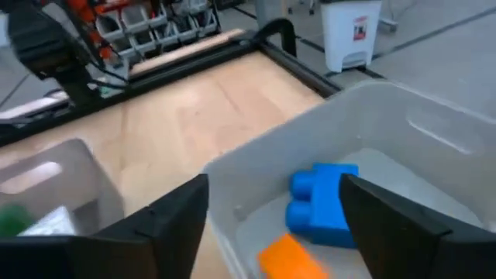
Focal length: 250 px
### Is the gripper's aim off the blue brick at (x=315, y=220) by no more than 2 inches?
No.

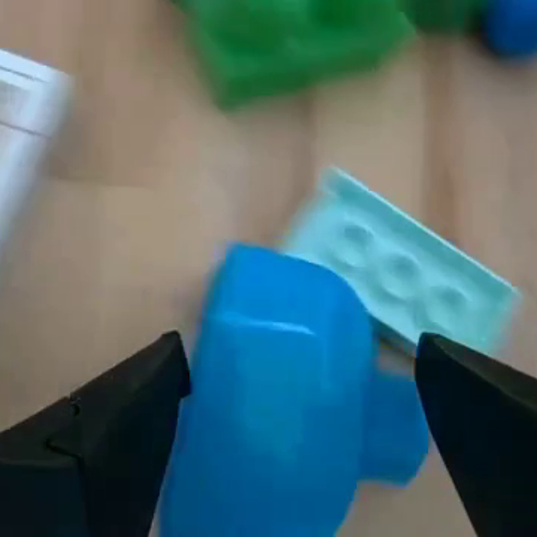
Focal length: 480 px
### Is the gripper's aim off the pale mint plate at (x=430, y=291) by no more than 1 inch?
No.

